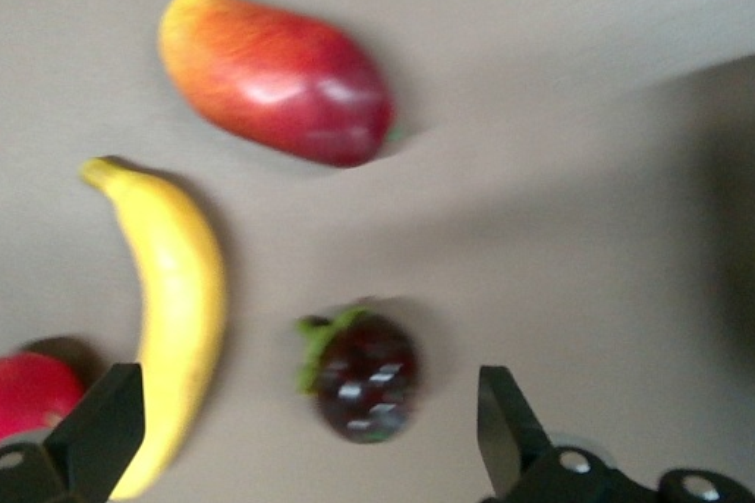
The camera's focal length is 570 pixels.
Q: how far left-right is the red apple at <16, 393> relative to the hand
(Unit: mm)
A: left by 157 millimetres
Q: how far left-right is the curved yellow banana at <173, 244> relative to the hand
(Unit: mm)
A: left by 76 millimetres
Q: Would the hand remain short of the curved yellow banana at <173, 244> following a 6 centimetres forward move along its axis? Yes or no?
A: yes
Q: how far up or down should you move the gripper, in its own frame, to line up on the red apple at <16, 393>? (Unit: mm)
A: down by 56 millimetres
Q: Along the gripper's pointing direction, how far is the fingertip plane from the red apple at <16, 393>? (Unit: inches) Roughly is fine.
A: 5 inches
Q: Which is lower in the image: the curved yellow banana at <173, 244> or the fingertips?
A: the fingertips
